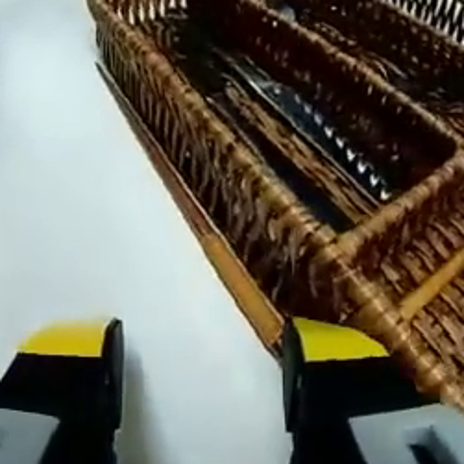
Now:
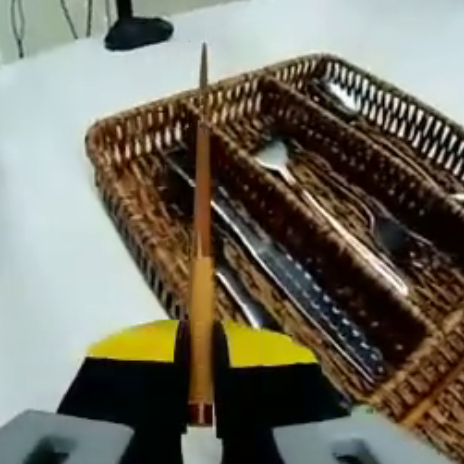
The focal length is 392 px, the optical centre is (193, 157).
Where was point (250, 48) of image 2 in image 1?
out of view
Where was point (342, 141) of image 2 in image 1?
[351, 4]
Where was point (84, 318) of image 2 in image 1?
[68, 158]
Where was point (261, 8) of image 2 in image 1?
out of view
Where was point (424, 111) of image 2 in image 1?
out of view
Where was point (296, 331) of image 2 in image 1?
[306, 165]
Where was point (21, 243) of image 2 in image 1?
[13, 101]
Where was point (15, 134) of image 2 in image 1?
[19, 22]
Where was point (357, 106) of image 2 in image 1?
out of view
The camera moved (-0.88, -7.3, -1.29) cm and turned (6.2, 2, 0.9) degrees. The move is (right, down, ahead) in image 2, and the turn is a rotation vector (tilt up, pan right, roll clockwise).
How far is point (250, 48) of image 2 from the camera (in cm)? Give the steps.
In image 1: out of view, so can't triangulate
Estimated depth: about 51.4 cm
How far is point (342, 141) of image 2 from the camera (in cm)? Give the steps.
In image 1: (351, 4)
Lens distortion: too large to triangulate
Estimated depth: about 28.0 cm
